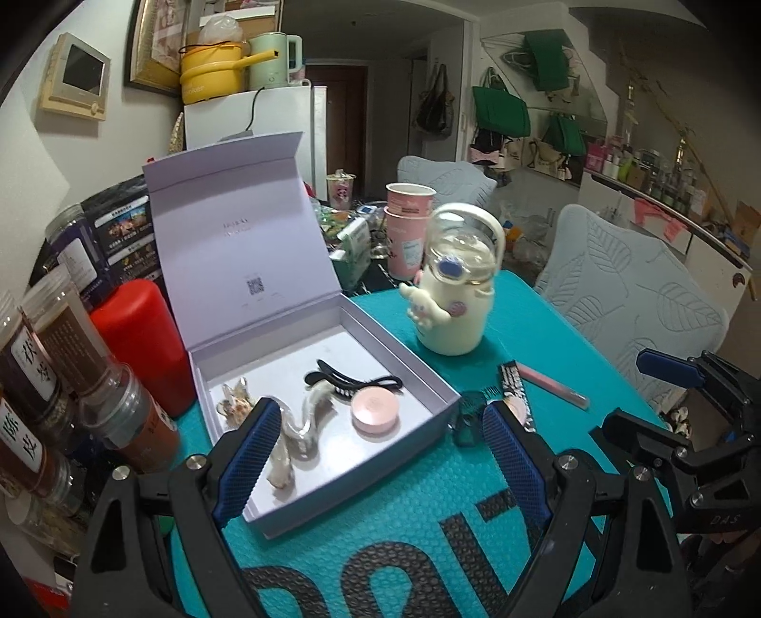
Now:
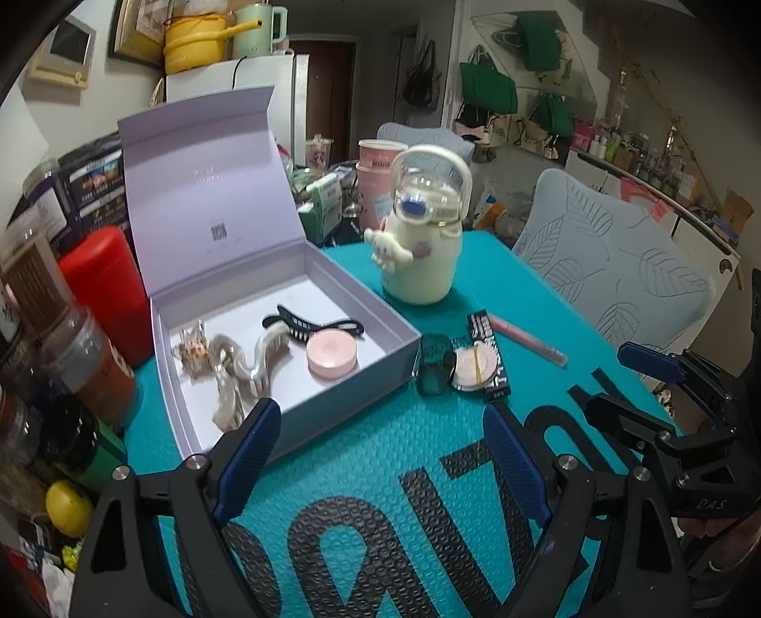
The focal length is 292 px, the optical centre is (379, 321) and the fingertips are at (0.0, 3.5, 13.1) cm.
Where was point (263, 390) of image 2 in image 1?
[313, 447]
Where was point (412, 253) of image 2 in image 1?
[448, 312]
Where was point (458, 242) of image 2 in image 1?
[490, 299]
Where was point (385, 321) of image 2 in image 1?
[424, 378]
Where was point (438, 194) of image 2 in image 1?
[473, 252]
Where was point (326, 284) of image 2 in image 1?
[363, 337]
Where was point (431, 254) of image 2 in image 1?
[466, 312]
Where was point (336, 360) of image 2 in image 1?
[380, 417]
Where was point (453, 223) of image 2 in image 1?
[486, 281]
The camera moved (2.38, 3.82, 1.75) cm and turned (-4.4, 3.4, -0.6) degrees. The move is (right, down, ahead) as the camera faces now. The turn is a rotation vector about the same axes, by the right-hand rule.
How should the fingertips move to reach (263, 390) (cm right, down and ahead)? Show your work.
Match in image 1: (313, 447)
Lens distortion: too large to triangulate
Depth by eye ≈ 25.1 cm
Right of the camera ≈ -10.7 cm
Down from the camera ≈ 6.3 cm
From the fingertips = (right, down, depth) − fingertips = (-10.7, 6.3, 25.1) − (0.0, 3.5, 13.1) = (-10.7, 2.8, 12.0) cm
Between the fingers? no
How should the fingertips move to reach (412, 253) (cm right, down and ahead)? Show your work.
Match in image 1: (448, 312)
Lens distortion: small
Corrected for the turn = (448, 312) rotated by (4.4, -3.4, 0.6) degrees = (430, 290)
Parallax in y = 290 − 253 = 37 px
Pixels from centre = 290 − 321 = -31 px
Depth = (focal length × move down − pixels from centre × move ahead) ÷ parallax = (292 × 3.82 − (-31) × 1.75) ÷ 37 = (1115.44 − (-54.25)) ÷ 37 = 1169.69 ÷ 37 = 31.6 cm
Right of the camera ≈ 3.7 cm
Down from the camera ≈ -7.6 cm
From the fingertips = (right, down, depth) − fingertips = (3.7, -7.6, 31.6) − (0.0, 3.5, 13.1) = (3.7, -11.1, 18.5) cm
Between the fingers? no
